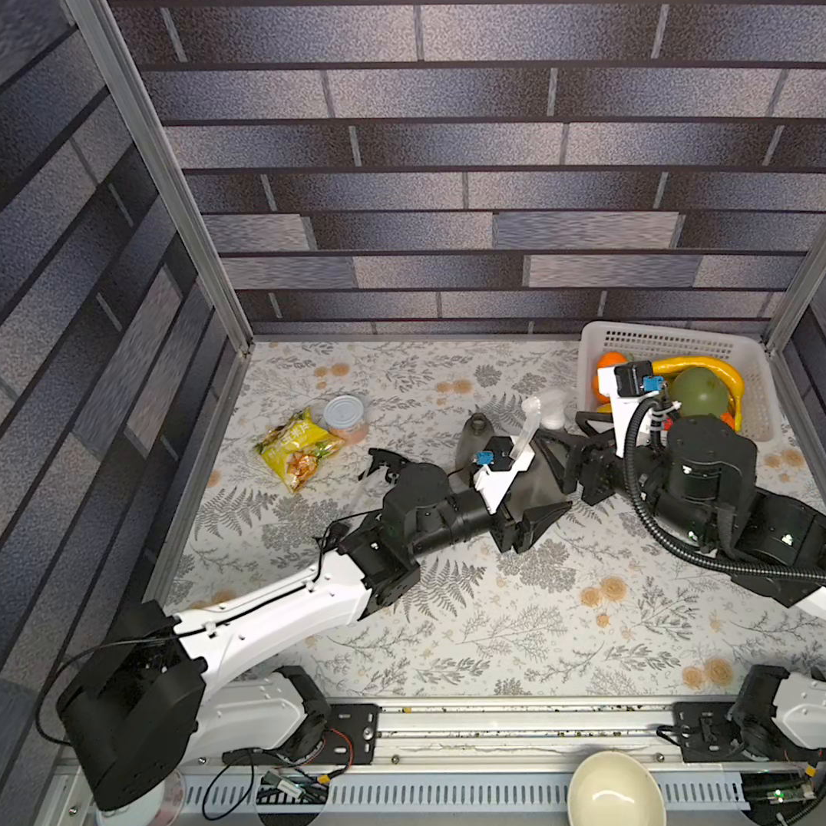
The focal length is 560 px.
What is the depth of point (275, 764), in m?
0.729
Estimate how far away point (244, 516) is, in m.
0.969
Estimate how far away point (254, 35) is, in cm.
81.2
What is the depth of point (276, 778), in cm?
72.2
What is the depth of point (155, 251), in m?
0.950
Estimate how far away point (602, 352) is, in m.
1.140
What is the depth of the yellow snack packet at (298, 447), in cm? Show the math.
Real span ≈ 11.0 cm
Endpoints: (274, 468), (322, 426)
Span in the image = √((322 − 274)² + (468 − 426)²) = 64 px
Depth = focal length × real span / span in the image = 560 × 11.0 / 64 = 96.2 cm
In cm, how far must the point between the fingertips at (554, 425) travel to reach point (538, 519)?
11.0
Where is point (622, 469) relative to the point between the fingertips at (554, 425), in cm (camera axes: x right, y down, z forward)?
5.6, 3.8, -9.2
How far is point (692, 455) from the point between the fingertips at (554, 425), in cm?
20.8
